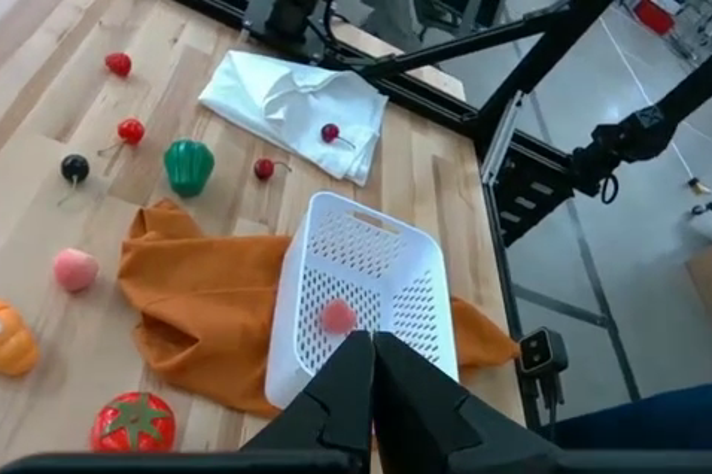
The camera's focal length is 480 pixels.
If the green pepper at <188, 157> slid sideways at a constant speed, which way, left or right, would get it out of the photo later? Right
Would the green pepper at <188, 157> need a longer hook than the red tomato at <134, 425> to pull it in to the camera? Yes
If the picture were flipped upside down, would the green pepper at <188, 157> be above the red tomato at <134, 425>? No
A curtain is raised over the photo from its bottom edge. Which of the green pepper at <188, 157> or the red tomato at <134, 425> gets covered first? The red tomato
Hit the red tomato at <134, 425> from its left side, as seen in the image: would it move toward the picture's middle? Yes
